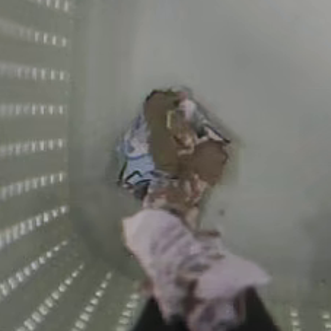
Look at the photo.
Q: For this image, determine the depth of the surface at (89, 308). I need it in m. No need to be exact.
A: 0.21 meters.
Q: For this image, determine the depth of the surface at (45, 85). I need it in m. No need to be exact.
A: 0.21 meters.
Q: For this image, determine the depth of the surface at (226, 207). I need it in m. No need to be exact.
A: 0.23 meters.
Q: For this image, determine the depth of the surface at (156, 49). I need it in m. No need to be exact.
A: 0.23 meters.
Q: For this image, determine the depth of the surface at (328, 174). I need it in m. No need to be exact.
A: 0.23 meters.
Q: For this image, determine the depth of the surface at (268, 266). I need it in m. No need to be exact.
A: 0.23 meters.
